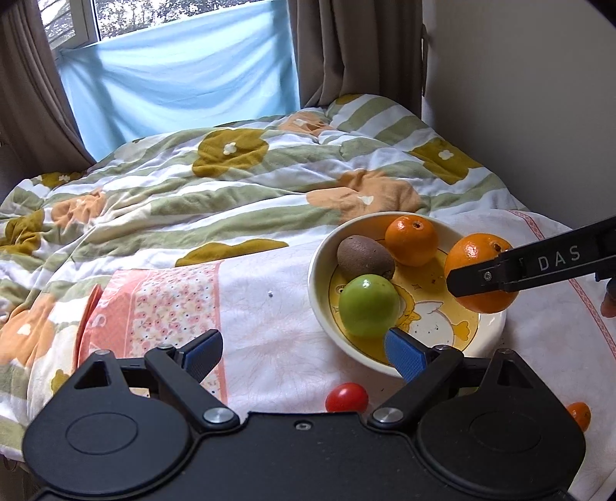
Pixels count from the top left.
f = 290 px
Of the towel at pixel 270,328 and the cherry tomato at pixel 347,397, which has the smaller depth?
The cherry tomato
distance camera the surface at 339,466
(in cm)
About 4.7 cm
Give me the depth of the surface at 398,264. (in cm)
About 30.7 cm
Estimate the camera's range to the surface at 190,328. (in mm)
About 278 mm
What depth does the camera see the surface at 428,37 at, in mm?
About 926 mm
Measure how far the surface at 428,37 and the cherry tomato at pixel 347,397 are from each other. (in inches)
About 58.5 in
